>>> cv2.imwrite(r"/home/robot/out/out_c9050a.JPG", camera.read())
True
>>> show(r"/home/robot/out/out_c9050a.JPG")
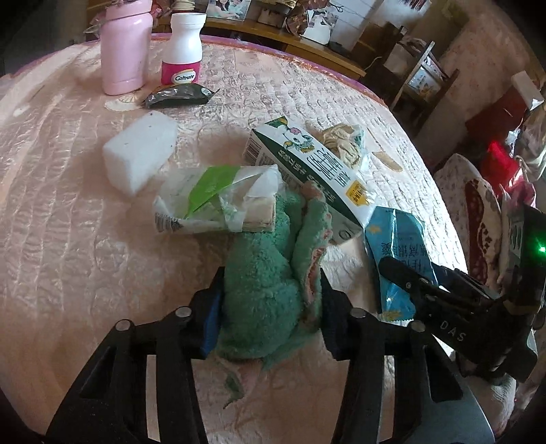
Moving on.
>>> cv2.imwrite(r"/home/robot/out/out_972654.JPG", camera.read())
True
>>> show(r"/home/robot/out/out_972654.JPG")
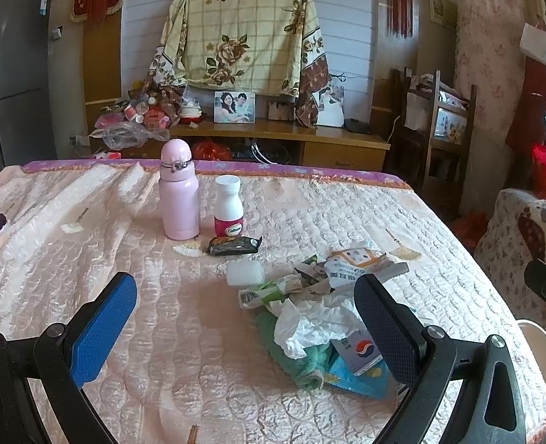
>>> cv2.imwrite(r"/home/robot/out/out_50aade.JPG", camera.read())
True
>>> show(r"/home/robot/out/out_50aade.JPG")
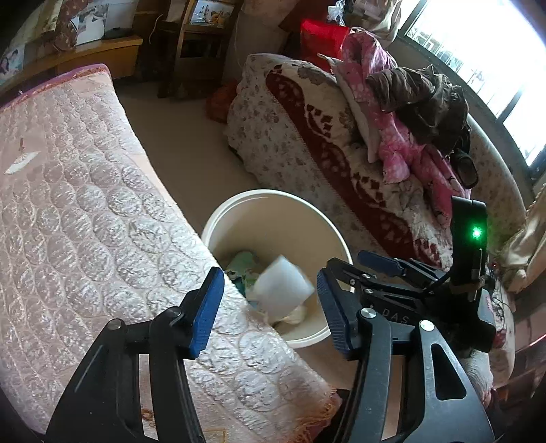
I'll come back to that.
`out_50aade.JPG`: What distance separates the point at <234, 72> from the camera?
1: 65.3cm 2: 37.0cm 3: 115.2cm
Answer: 3: 115.2cm
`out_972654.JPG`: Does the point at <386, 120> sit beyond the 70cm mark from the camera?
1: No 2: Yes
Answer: 2: Yes
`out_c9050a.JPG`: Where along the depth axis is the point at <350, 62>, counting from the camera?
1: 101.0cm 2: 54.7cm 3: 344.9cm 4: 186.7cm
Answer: 1: 101.0cm
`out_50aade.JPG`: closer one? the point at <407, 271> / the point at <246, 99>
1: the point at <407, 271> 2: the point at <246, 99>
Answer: 1: the point at <407, 271>
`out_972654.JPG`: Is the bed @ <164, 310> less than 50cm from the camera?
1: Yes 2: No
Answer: 1: Yes
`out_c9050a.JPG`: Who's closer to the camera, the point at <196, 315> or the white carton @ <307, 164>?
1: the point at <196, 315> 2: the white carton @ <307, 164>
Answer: 1: the point at <196, 315>
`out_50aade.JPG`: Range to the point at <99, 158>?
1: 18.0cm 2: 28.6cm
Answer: 1: 18.0cm
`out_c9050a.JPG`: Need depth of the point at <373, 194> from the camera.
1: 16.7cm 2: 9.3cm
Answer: 1: 16.7cm
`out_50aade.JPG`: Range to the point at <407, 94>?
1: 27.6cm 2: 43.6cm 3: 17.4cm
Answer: 2: 43.6cm
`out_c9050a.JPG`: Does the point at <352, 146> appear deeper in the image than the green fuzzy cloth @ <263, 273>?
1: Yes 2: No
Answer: 1: Yes
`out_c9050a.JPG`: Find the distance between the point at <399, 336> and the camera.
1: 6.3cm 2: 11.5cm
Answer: 1: 6.3cm
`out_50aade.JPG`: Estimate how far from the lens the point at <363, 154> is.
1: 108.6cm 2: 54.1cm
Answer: 2: 54.1cm
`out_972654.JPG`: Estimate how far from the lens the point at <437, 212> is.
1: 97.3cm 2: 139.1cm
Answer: 2: 139.1cm
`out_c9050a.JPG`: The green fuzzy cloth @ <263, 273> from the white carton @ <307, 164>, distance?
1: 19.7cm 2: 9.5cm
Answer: 2: 9.5cm
